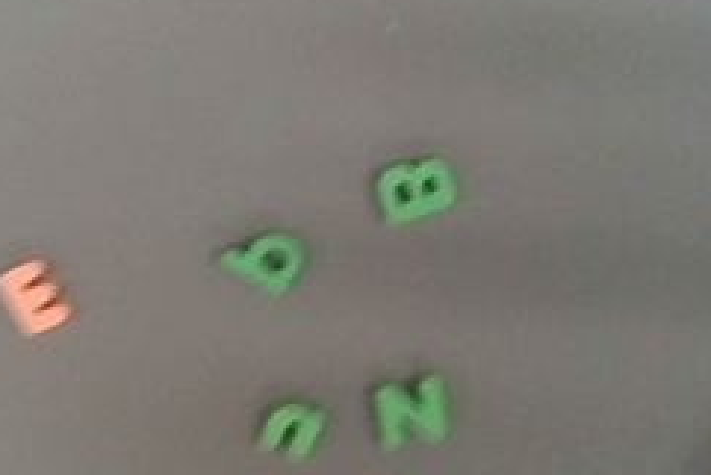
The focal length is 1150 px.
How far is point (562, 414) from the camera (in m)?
0.544
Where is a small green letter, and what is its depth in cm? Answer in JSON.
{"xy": [414, 190], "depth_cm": 50.8}
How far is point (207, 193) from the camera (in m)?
0.510
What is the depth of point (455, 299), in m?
0.527
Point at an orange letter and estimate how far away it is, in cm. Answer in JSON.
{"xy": [33, 296], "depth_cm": 51.5}
